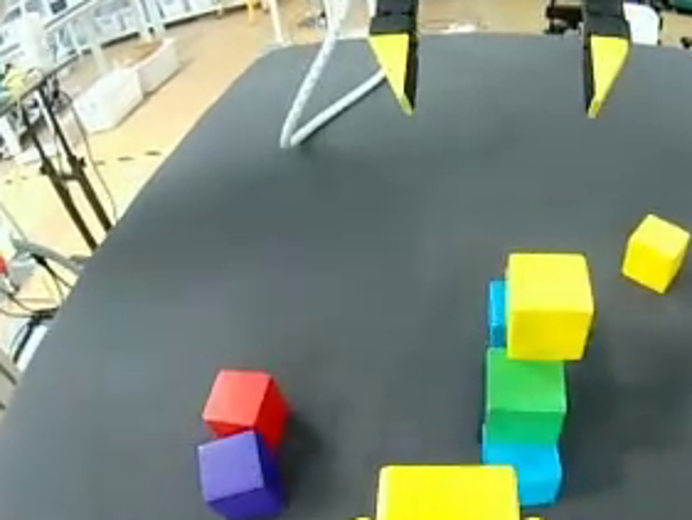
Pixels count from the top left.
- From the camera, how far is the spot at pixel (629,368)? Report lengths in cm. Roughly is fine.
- The depth is 24 centimetres.
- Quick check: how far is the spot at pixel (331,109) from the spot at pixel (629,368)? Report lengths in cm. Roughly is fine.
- That's roughly 37 centimetres.
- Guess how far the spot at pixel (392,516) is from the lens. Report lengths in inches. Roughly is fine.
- Estimated at 4 inches.
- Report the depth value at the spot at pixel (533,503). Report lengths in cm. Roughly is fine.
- Somewhere near 20 centimetres.
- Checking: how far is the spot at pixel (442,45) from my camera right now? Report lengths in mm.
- Around 605 millimetres.
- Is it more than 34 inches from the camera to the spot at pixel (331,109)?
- No
